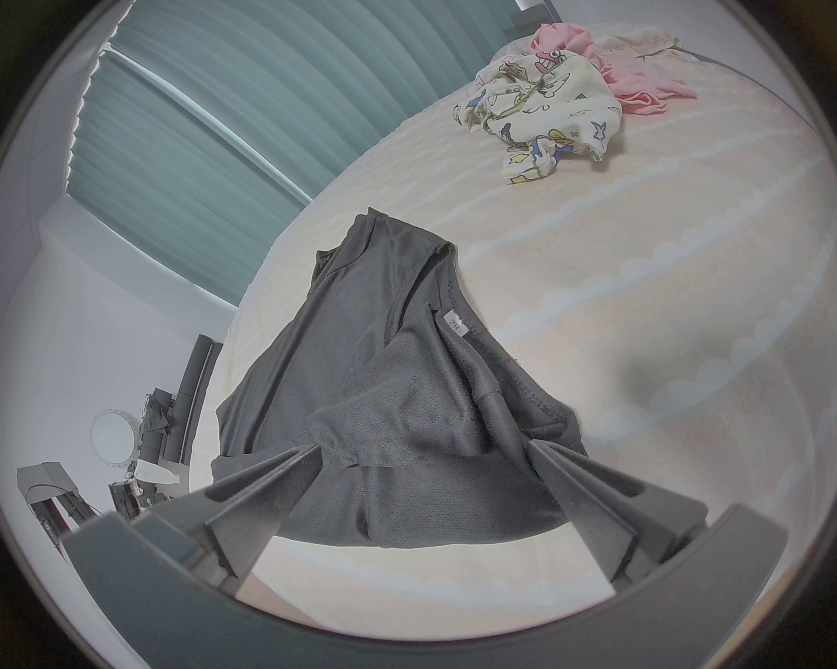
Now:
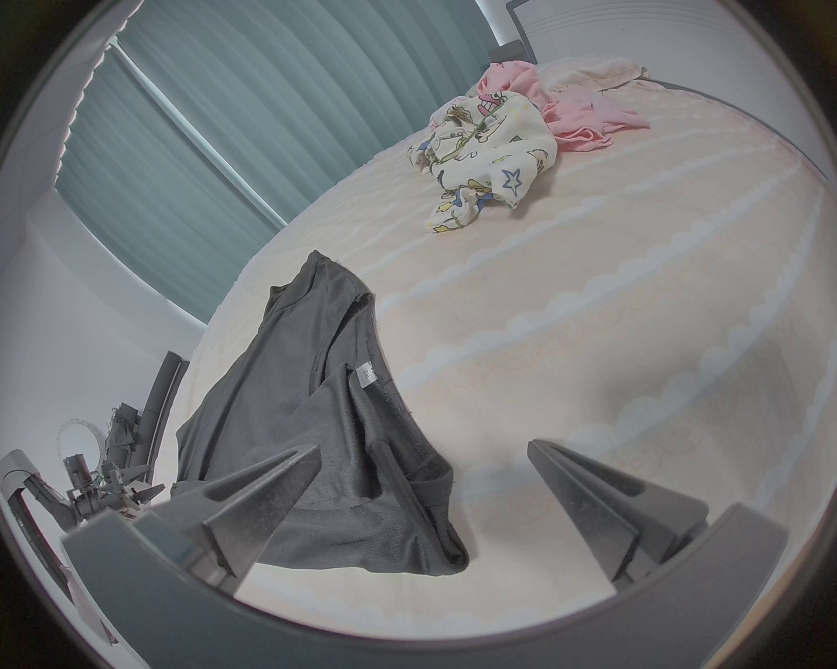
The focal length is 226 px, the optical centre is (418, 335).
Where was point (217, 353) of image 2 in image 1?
[255, 328]
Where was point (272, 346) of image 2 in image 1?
[328, 309]
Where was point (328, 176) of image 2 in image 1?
[353, 148]
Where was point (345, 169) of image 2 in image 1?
[369, 140]
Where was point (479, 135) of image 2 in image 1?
[543, 90]
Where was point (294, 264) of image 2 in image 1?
[336, 230]
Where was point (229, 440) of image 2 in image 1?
[283, 413]
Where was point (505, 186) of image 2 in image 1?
[595, 137]
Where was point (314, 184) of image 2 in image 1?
[337, 158]
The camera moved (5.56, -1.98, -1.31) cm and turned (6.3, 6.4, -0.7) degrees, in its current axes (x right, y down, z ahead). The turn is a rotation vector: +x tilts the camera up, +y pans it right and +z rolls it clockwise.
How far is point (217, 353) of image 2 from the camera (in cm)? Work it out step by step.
Same point in image 1: (255, 328)
Lens distortion: too large to triangulate
Depth ≈ 50.1 cm
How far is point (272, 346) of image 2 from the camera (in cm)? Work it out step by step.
Same point in image 1: (328, 309)
Lens distortion: too large to triangulate
Depth ≈ 28.3 cm
